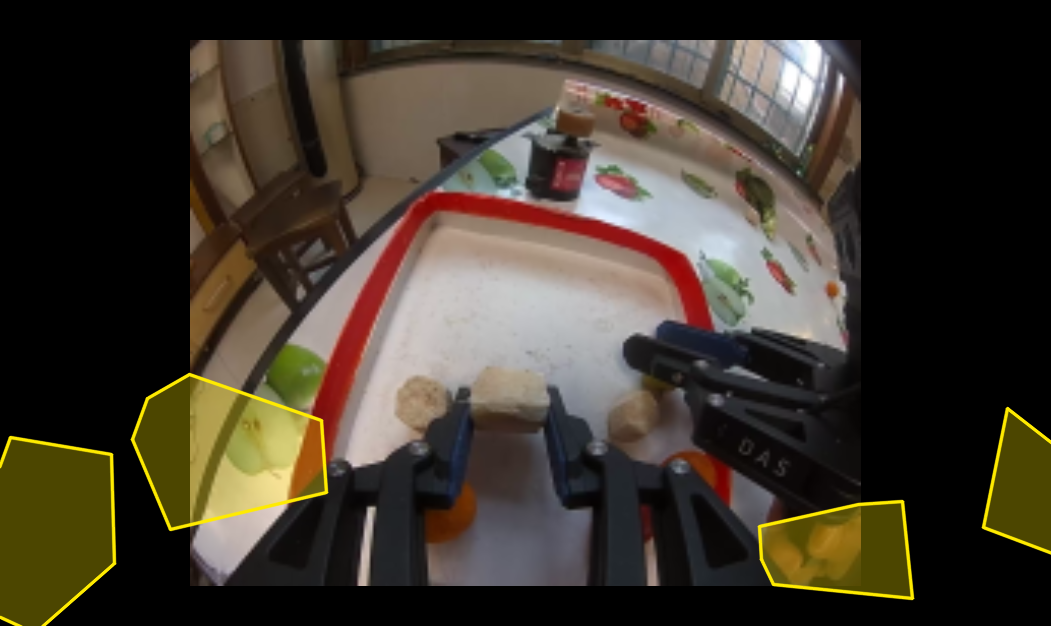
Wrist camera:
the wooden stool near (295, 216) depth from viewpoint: 65.5 cm
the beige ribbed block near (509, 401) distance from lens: 10.3 cm
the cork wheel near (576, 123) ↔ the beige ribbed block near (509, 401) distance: 22.8 cm
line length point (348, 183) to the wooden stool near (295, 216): 103.0 cm
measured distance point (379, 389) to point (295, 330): 6.8 cm
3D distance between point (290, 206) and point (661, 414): 118.0 cm
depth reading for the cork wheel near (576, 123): 20.1 cm
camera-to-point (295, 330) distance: 12.5 cm
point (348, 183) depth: 143.7 cm
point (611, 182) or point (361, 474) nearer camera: point (361, 474)
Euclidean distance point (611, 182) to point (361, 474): 35.7 cm
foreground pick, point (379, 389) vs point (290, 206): point (379, 389)
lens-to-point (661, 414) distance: 14.6 cm
